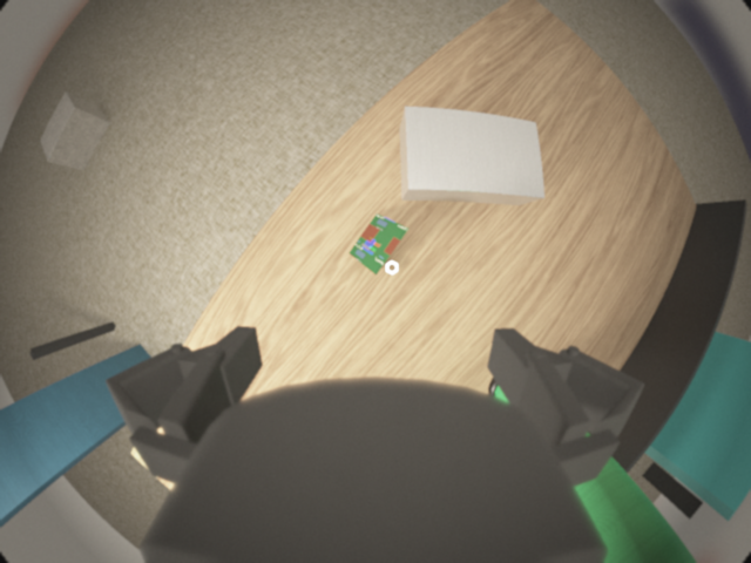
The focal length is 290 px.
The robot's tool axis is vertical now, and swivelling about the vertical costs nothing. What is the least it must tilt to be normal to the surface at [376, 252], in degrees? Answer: 53°
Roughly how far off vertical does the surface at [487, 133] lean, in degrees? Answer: 90°
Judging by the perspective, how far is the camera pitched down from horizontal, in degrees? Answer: 84°
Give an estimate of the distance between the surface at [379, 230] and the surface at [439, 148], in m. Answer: 0.156 metres
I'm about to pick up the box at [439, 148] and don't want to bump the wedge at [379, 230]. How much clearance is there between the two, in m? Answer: 0.043 metres
